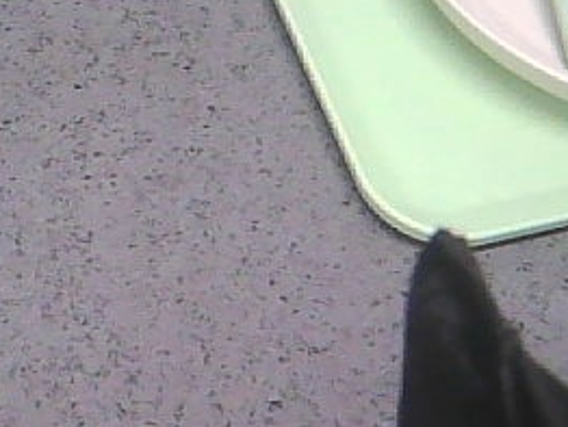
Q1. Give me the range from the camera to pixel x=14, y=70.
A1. 16.0 inches

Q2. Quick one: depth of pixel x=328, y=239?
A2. 14.9 inches

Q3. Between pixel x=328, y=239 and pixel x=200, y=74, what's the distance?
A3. 3.4 inches

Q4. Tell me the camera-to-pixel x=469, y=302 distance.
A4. 4.3 inches

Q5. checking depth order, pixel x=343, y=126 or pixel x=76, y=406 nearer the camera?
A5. pixel x=76, y=406

